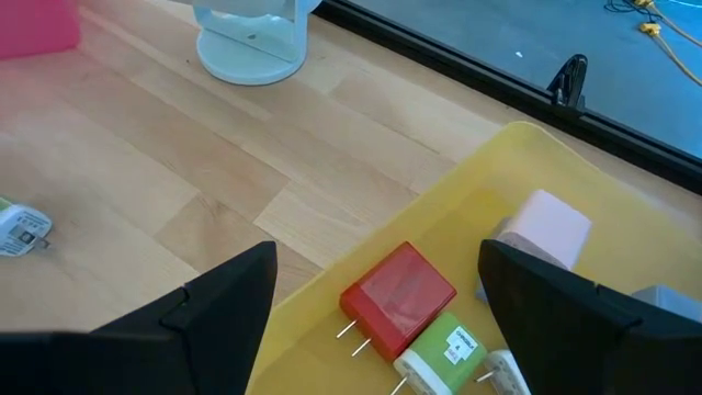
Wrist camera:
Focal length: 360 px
Forward gap along the approach axis between gripper tips and the yellow tray near (640, 252)?
Approximately 14.5 cm
How much lateral travel brings the tool tip in line with the red plug adapter near (393, 302)?
1.3 cm right
How far to go forward till I'm level with the red plug adapter near (393, 302)?
Approximately 7.4 cm
For the yellow tray near (640, 252), what's the left/right correction for the gripper?
21.4 cm right
